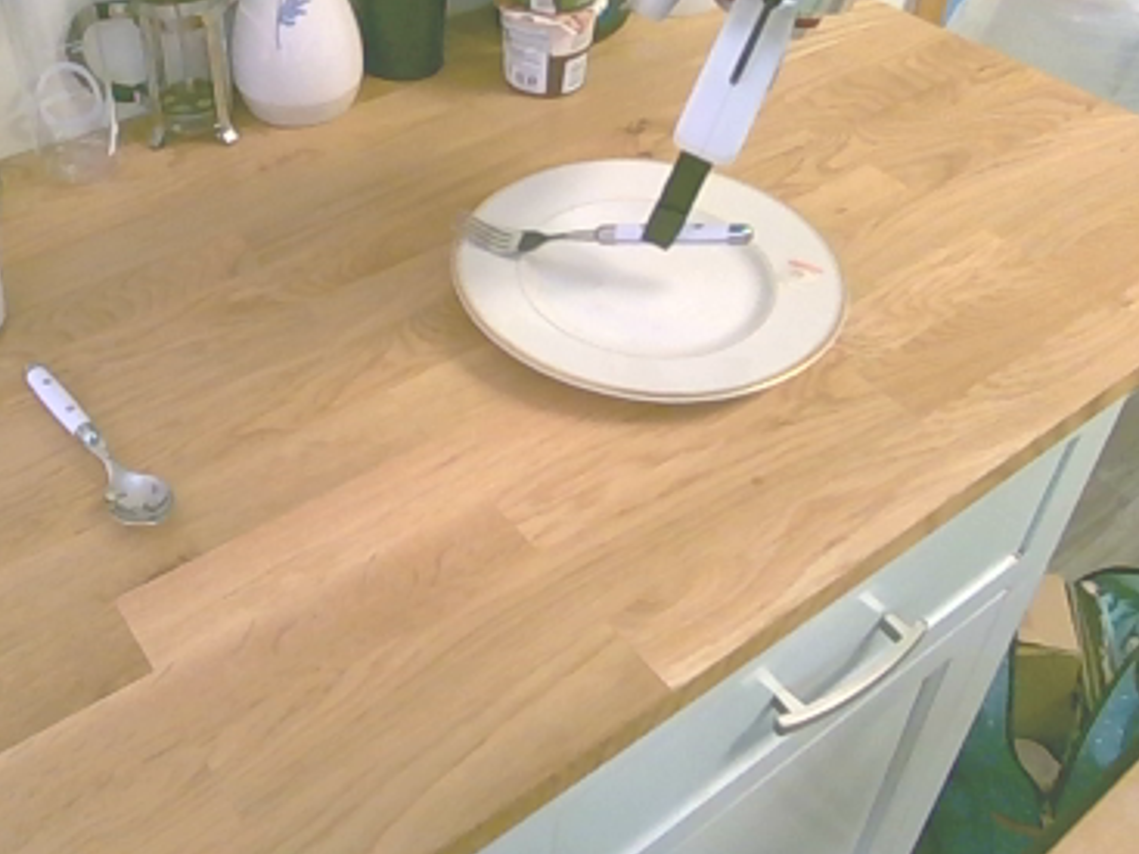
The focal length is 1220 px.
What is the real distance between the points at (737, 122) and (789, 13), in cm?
7.8
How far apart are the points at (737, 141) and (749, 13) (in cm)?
6.9
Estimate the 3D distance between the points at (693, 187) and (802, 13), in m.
0.131
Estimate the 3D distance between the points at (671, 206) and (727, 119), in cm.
13.2
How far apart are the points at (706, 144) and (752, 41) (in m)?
0.061
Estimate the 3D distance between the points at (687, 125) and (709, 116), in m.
0.012
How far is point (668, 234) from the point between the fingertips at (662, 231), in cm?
1.1
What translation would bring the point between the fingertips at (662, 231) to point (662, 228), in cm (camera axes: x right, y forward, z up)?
-0.2, -1.1, 0.2
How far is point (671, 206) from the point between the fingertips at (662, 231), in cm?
2.8
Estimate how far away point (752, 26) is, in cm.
60.9
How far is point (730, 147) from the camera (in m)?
0.640
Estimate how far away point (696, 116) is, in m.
0.640
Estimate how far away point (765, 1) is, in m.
0.614
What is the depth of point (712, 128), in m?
0.640
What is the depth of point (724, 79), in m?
0.629
